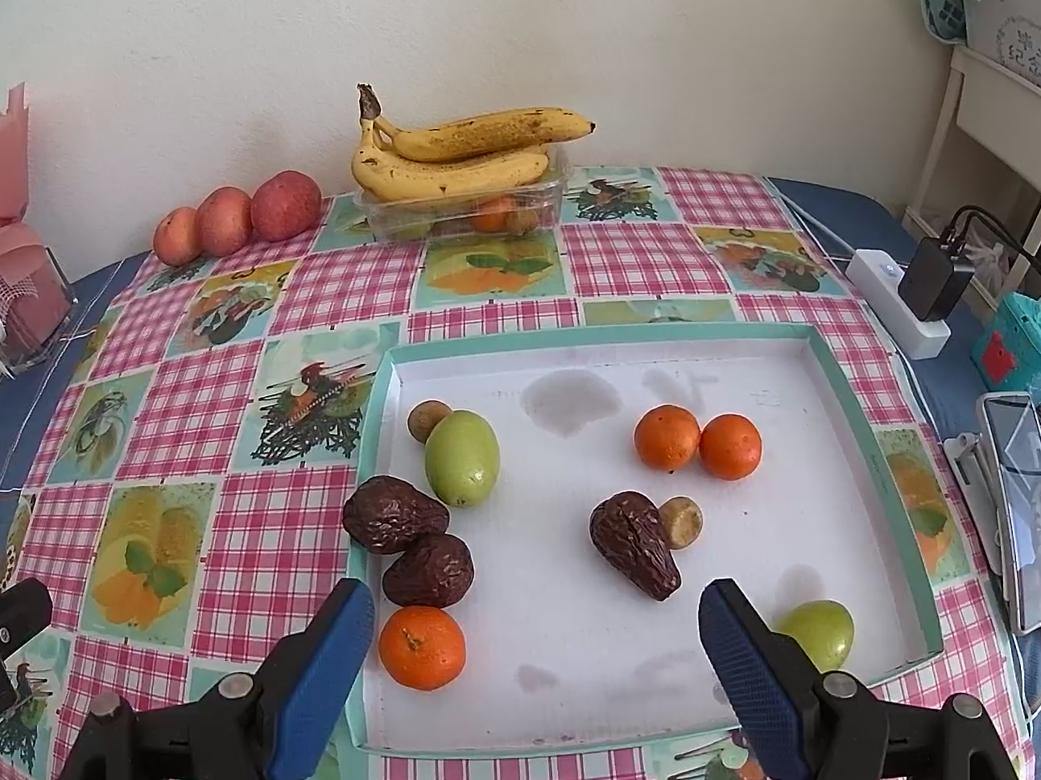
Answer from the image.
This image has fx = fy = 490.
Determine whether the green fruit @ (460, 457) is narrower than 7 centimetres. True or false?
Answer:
True
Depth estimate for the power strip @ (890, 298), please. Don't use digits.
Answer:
Thirty-two centimetres
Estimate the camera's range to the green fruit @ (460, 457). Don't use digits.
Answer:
Twenty-four centimetres
